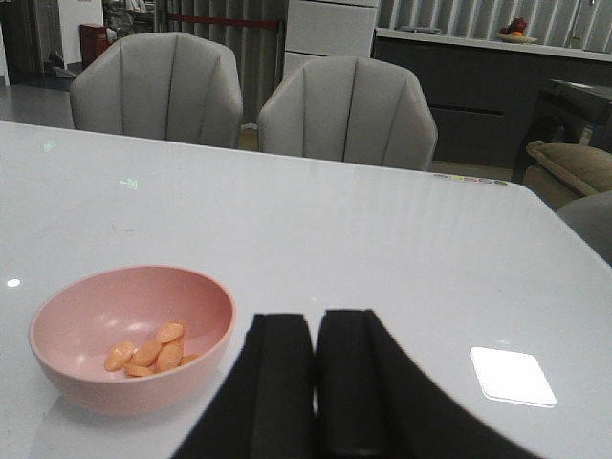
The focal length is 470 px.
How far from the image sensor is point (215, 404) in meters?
0.09

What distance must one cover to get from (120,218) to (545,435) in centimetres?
51.9

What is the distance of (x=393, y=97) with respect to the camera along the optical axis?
1.33 meters

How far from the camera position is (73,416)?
1.078 ft

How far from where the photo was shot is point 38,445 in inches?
12.04

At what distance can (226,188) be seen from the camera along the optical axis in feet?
2.46

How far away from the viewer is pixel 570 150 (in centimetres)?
156.3

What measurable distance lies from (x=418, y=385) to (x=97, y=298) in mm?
358

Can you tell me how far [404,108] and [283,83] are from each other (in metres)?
0.34

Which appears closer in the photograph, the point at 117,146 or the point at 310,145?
the point at 117,146

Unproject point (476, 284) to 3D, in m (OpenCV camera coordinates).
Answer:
(0.206, 0.078, 0.558)

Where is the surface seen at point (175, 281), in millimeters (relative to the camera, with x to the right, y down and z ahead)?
(-112, 55, 416)

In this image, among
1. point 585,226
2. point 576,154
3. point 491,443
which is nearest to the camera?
point 491,443

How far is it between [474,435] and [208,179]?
0.74 meters

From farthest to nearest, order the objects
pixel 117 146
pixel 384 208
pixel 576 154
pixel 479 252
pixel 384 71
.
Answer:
pixel 576 154 > pixel 384 71 > pixel 117 146 > pixel 384 208 > pixel 479 252

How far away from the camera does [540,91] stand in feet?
7.33

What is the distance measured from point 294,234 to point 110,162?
381mm

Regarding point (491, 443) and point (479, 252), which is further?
point (479, 252)

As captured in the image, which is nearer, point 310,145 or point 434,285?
point 434,285

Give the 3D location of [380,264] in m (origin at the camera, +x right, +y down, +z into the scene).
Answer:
(0.095, 0.056, 0.577)

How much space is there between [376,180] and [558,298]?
390 millimetres

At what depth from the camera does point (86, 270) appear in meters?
0.50

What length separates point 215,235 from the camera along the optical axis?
0.60 metres
